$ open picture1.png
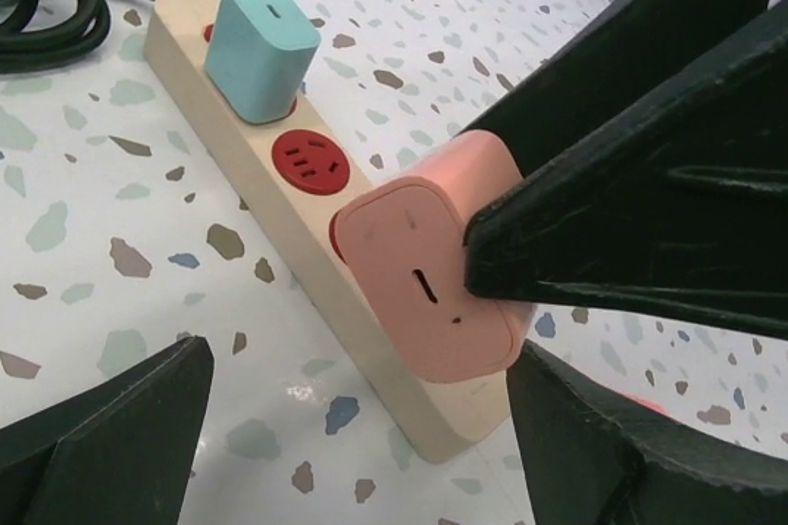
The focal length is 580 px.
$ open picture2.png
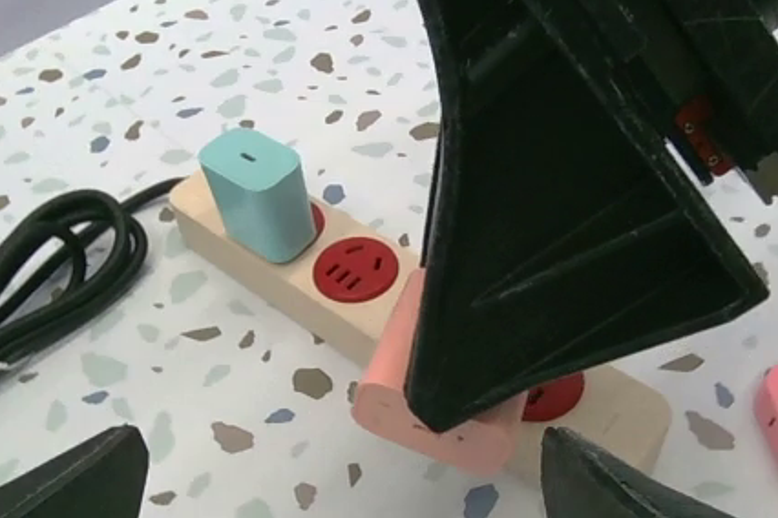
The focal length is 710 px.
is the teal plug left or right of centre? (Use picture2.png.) left
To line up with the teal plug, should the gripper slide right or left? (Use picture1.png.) left
